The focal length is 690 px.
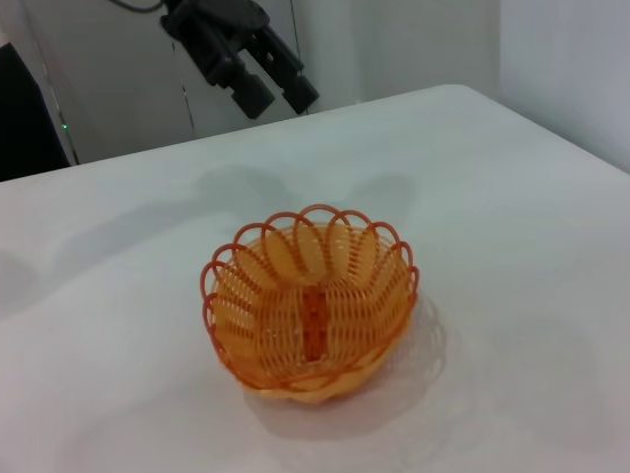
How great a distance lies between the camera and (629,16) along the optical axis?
61.7 centimetres

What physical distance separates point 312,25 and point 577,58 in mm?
1176

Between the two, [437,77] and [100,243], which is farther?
[437,77]

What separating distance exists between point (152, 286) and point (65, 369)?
10.3cm

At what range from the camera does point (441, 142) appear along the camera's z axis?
2.445ft

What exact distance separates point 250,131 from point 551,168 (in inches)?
13.71

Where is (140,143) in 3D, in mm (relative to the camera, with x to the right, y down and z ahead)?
(-511, -273, 2039)

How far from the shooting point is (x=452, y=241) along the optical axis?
573 millimetres

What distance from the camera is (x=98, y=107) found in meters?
1.968

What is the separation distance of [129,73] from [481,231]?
155.1cm

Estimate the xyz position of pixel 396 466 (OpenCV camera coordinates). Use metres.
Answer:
(0.045, 0.127, 0.383)

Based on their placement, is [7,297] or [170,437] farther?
[7,297]

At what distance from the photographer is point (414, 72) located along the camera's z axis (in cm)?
122.9

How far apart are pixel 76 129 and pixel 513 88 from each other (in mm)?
1498

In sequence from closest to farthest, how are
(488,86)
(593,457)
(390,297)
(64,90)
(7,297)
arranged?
(593,457) → (390,297) → (7,297) → (488,86) → (64,90)

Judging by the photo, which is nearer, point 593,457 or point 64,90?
point 593,457

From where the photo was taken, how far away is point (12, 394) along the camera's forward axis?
1.528 feet

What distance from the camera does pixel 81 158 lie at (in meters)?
2.038

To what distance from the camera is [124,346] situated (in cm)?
49.8

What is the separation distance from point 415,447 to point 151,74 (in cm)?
171.5

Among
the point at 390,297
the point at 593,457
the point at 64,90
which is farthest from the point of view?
the point at 64,90

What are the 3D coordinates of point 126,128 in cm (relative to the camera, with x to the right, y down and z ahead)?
(-54.2, -31.1, 200.9)

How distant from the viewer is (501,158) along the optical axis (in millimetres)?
697
